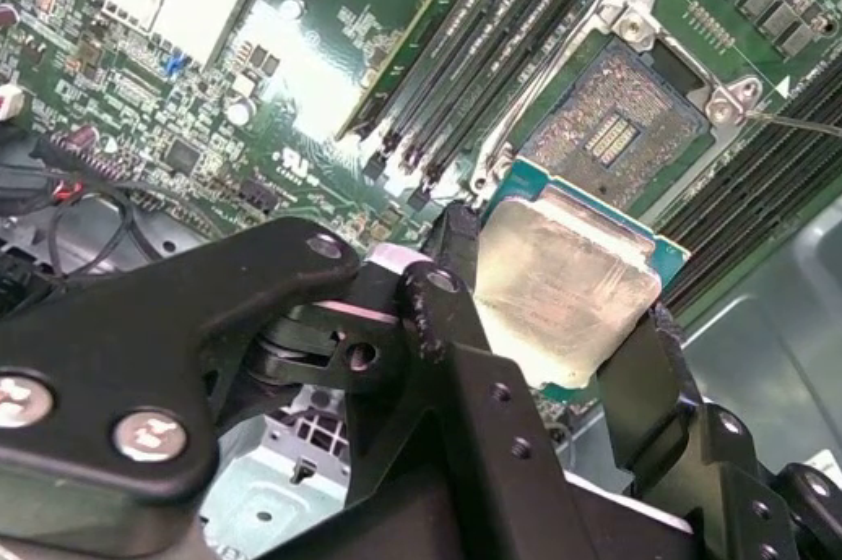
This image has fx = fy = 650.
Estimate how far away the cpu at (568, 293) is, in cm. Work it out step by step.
Real size ≈ 4.0 cm
Edge pixels: (478, 239), (630, 330)
Size in pixels = sqrt((630 - 478)^2 + (330 - 239)^2) = 177 px
Depth = focal length * real size / size in pixels = 650 * 4.0 / 177 = 14.7 cm
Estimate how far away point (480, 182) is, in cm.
26.4
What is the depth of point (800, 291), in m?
0.260
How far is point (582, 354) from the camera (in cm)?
15.3
